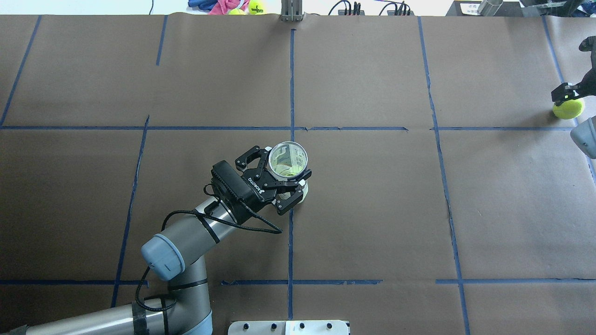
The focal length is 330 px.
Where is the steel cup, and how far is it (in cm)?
(487, 8), 107.9 cm
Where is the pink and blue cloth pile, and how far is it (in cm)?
(214, 7), 116.5 cm
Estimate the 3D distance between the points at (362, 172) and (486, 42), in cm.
60.3
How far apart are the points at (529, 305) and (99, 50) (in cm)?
133.3
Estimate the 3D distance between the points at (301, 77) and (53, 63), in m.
0.738
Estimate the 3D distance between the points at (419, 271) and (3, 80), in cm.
124.6
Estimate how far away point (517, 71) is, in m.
0.977
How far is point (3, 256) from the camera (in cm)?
76.5
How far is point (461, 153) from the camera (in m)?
0.876
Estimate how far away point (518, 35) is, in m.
1.020
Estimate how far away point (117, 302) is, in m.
0.734
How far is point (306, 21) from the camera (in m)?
1.026
